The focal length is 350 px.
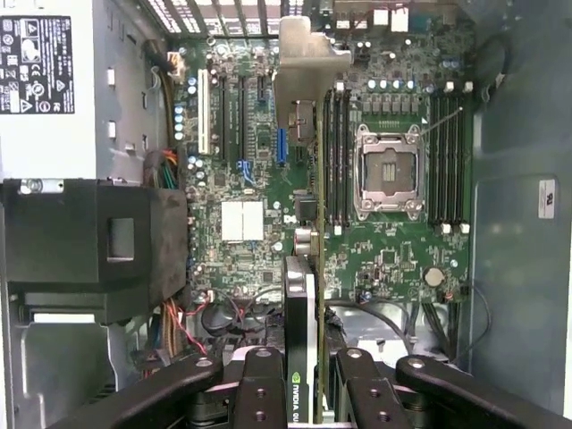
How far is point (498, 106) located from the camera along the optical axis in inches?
13.41

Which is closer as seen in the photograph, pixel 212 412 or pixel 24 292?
pixel 212 412

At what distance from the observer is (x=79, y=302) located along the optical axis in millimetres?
247

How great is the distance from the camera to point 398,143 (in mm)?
374

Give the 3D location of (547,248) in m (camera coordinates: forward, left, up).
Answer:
(0.268, -0.202, -0.023)

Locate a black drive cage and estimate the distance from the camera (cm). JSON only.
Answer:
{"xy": [98, 241], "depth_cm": 23.7}

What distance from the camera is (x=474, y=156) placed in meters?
0.378

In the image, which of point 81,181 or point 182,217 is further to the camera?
point 182,217

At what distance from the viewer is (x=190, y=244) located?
38.3 cm

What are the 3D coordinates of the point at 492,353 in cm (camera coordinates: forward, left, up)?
(34.5, -20.5, -13.4)

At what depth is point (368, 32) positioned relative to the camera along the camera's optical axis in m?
0.364

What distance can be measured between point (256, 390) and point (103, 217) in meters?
0.199

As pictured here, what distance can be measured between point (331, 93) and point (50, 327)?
0.328 m

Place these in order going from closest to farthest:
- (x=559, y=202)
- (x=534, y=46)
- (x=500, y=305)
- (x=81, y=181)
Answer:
(x=81, y=181) → (x=559, y=202) → (x=534, y=46) → (x=500, y=305)

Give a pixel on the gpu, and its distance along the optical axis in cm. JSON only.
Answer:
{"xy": [302, 295], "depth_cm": 13.3}

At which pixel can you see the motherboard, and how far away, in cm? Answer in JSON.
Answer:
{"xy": [241, 171], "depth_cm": 37.8}

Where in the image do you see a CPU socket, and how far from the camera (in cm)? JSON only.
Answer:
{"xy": [390, 171], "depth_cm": 37.9}

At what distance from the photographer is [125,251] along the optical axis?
255 mm

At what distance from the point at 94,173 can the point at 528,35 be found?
36.3 cm

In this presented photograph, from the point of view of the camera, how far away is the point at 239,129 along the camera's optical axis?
374 mm

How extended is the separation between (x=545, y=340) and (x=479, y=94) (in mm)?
245
